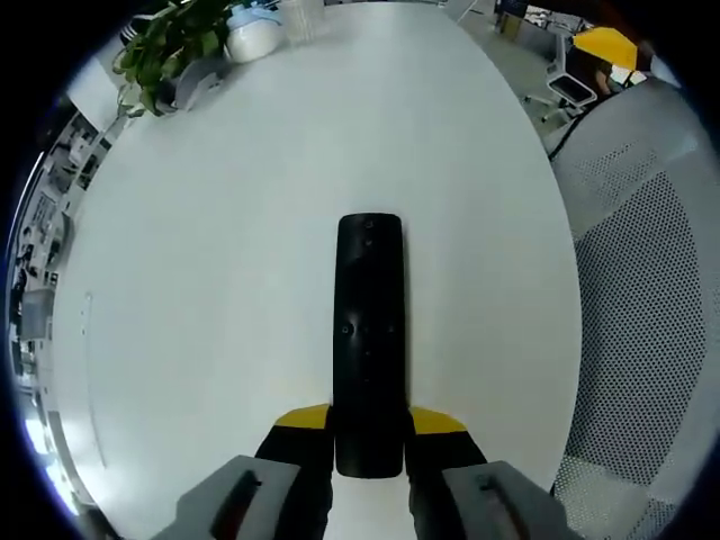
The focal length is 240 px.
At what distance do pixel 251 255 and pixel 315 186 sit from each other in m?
0.07

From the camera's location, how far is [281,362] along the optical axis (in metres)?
0.14

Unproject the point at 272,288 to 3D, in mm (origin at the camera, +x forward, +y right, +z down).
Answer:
(148, -66, 0)

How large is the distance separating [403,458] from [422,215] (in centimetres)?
14.9

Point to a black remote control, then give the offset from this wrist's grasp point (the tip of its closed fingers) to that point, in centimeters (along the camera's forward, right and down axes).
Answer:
[368,338], offset (-1.0, 0.1, -2.7)

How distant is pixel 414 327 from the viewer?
139 millimetres

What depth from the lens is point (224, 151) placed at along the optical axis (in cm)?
18.5

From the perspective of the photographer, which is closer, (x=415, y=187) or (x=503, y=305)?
(x=503, y=305)

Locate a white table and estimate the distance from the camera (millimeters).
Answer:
(203, 281), 152 millimeters

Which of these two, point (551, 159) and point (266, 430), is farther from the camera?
point (551, 159)

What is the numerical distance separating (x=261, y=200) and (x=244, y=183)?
3.2 centimetres

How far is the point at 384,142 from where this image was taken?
0.564 feet

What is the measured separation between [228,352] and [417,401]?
129mm

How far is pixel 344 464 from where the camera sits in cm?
9.9

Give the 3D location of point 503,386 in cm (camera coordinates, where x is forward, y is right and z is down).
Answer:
(12.6, 8.4, 6.2)

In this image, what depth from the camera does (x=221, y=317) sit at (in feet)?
0.48

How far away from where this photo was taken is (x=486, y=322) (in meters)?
0.14

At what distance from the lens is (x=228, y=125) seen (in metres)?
0.20
